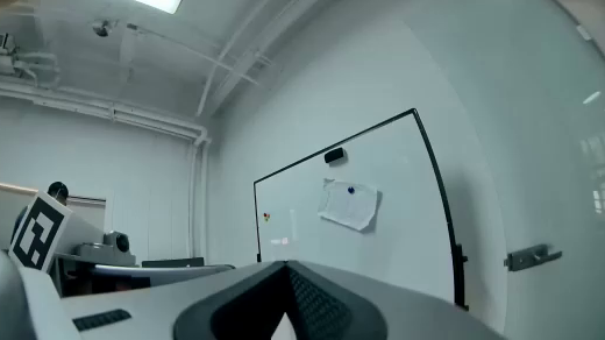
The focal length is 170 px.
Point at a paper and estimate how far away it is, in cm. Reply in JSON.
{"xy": [349, 205], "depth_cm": 80.6}
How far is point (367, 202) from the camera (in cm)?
74.8
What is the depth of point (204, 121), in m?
2.747
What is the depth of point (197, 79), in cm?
243.4
